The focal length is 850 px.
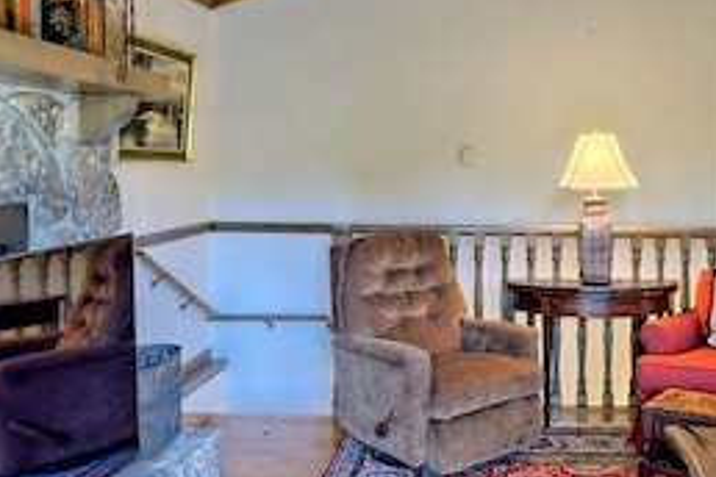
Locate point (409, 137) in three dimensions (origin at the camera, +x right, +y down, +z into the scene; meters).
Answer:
(0.37, -0.70, 5.84)

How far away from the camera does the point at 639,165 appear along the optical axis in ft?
18.1

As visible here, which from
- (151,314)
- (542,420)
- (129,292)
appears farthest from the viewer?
(151,314)

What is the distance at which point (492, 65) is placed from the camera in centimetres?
567

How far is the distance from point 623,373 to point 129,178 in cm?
336

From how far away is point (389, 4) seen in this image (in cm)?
576

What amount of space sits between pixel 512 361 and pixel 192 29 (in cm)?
306

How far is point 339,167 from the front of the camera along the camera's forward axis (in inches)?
235

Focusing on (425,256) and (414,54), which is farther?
(414,54)

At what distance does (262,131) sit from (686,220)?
2.96 meters

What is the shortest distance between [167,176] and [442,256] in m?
1.83

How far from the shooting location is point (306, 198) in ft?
19.7

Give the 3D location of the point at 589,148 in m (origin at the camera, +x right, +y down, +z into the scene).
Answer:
(1.23, -0.48, 4.36)

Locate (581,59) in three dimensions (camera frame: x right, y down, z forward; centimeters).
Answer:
(152, -121, 554)

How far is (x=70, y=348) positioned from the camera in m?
2.68

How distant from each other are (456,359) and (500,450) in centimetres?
46

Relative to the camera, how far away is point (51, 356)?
102 inches

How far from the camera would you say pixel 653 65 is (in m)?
5.44

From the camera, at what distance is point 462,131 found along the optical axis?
18.9ft

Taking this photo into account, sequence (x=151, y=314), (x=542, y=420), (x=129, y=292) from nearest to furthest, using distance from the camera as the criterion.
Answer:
(x=129, y=292) → (x=542, y=420) → (x=151, y=314)

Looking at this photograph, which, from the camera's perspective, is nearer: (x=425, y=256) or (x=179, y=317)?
(x=425, y=256)

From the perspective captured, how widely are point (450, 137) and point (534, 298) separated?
6.01 feet

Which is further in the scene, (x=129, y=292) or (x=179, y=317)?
(x=179, y=317)
